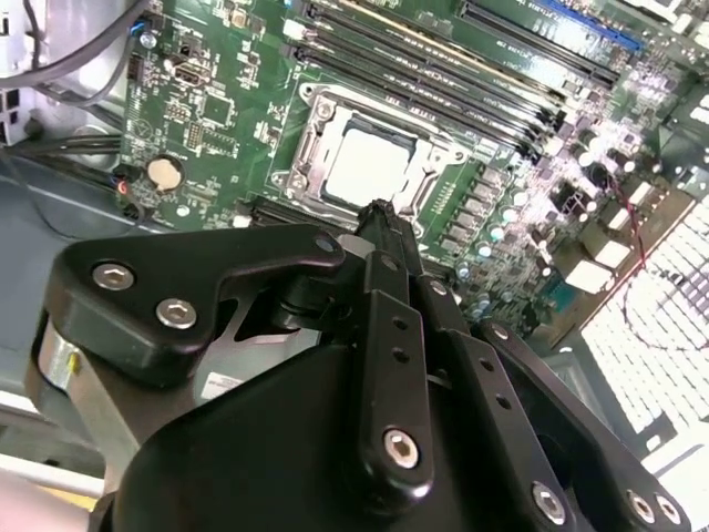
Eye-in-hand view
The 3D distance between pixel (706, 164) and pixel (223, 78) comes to 10 inches.
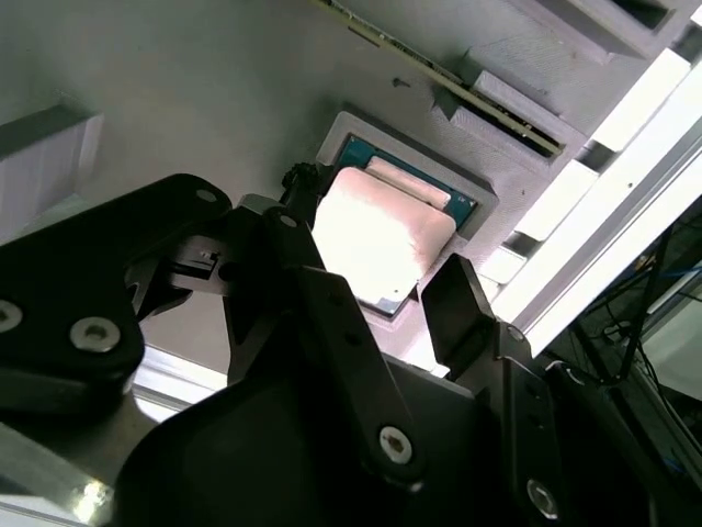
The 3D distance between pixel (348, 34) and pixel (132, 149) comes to 3 inches.
